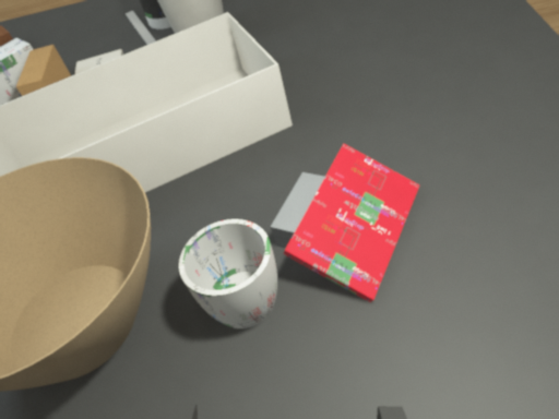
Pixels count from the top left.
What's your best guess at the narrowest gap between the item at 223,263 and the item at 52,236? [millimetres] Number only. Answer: 21
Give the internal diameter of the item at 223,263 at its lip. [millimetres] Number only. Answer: 58
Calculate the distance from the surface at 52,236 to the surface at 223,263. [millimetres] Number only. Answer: 153
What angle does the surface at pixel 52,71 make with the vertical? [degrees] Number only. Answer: 0
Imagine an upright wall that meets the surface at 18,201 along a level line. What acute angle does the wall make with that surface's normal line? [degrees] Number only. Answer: 67
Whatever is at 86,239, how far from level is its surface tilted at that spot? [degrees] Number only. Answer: 60
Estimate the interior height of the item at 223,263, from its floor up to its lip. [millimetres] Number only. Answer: 51
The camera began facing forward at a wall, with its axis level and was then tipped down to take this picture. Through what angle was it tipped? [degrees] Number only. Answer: 46
